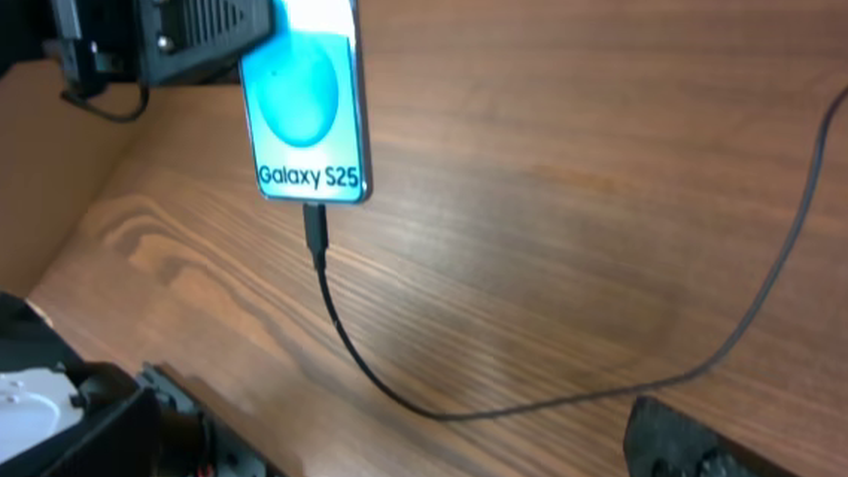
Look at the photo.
Input: how far do I still have to push forward to be even with the phone at <303, 84>
Tell me briefly.
Output: Roughly 152 mm.
Input: How should I move — left/right, up/down — so the gripper aims at the phone at <303, 84>? Tell me briefly.
Output: Approximately 41 mm left and 46 mm up.
